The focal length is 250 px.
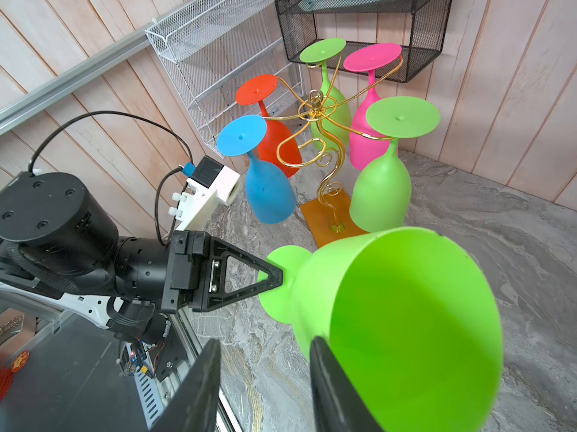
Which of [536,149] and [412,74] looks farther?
[536,149]

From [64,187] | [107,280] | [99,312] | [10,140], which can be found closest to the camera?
[64,187]

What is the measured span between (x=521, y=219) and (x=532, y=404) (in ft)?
1.01

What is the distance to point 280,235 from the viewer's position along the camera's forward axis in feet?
2.12

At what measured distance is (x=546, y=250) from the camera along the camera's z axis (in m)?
0.49

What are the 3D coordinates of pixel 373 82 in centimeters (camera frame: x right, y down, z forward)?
(12.6, -19.0, 38.0)

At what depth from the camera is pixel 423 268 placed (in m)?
0.14

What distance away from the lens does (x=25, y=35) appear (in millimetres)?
413

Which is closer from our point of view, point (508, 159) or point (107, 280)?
point (107, 280)

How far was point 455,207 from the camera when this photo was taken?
58.0cm

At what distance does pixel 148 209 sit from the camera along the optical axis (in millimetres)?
738

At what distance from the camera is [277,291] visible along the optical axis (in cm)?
24.9

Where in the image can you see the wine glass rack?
(317, 106)

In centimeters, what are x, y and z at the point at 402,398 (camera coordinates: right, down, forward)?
(5.5, 8.4, 12.7)

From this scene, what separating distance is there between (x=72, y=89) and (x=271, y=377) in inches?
27.08

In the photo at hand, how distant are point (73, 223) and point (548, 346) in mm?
624

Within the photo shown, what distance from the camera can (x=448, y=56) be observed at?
53.4 cm

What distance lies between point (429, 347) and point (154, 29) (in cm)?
69.5
